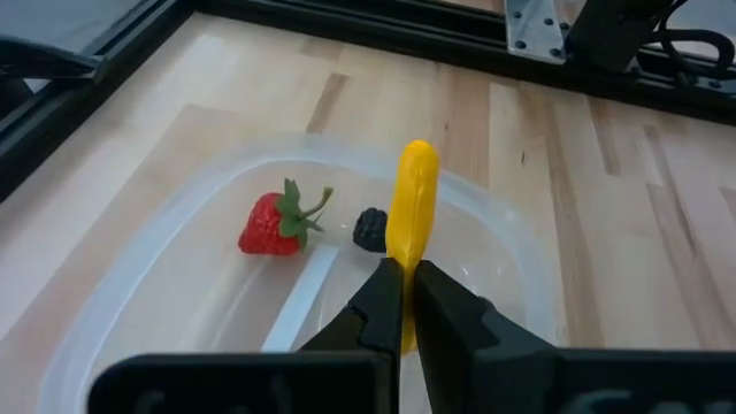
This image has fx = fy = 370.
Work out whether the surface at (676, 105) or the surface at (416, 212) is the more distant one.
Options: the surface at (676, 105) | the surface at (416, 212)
the surface at (676, 105)
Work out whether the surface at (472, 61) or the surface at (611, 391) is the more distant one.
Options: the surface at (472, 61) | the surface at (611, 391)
the surface at (472, 61)
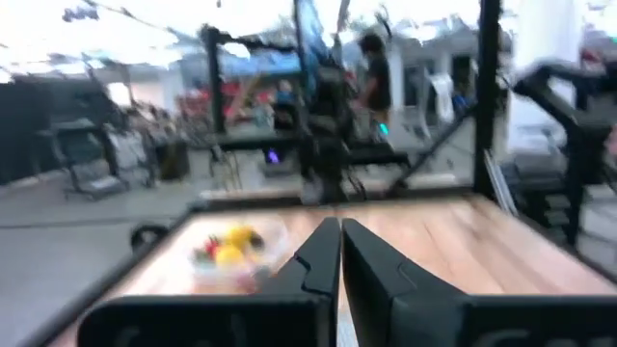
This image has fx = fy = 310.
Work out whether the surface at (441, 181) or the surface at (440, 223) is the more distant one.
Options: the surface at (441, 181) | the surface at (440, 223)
the surface at (441, 181)
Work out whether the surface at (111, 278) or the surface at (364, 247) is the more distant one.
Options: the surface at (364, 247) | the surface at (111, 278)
the surface at (111, 278)
